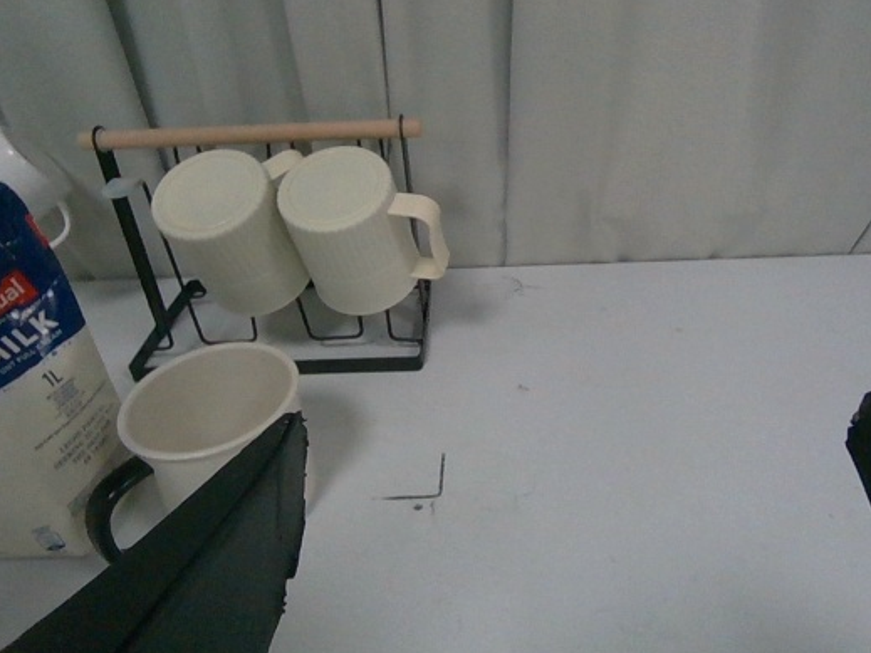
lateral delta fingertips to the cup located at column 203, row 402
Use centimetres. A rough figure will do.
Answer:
19cm left, approximately.
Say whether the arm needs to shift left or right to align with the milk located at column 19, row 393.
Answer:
Left, as far as I can tell.
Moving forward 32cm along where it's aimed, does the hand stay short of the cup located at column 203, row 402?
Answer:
No.
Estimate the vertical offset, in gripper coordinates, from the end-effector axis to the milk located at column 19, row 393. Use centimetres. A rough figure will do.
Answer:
Go 14cm down.
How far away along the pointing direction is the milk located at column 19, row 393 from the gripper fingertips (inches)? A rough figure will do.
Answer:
About 6in, forward only.
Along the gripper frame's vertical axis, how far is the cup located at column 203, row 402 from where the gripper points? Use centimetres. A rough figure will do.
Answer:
You'd move 21cm down.
